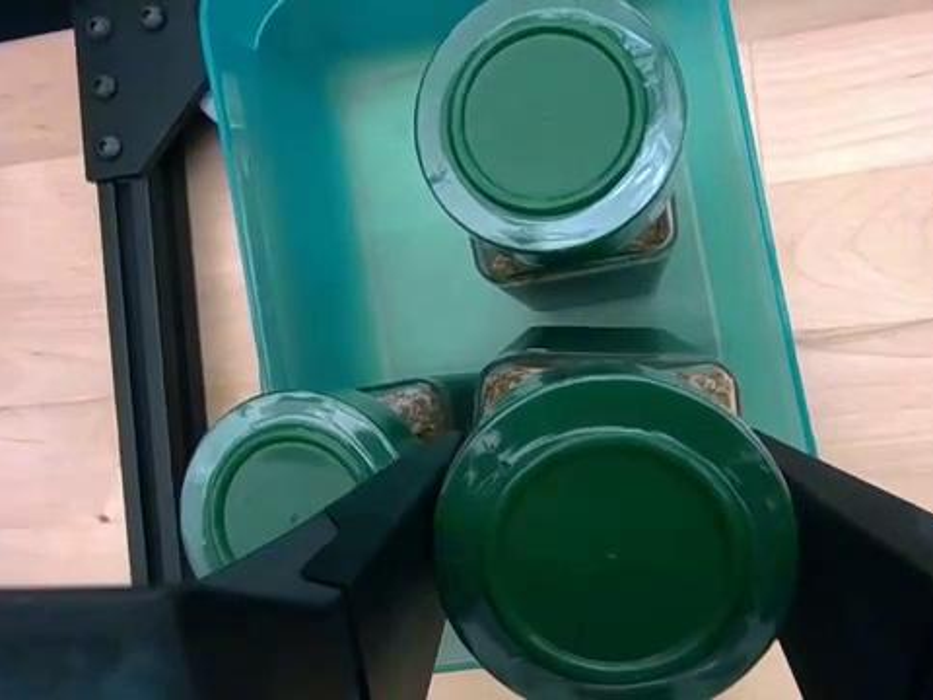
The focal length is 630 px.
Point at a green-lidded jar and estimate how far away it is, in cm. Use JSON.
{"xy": [551, 109], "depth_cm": 9.9}
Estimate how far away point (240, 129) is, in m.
0.16
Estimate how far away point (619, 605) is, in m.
0.08
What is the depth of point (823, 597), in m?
0.08
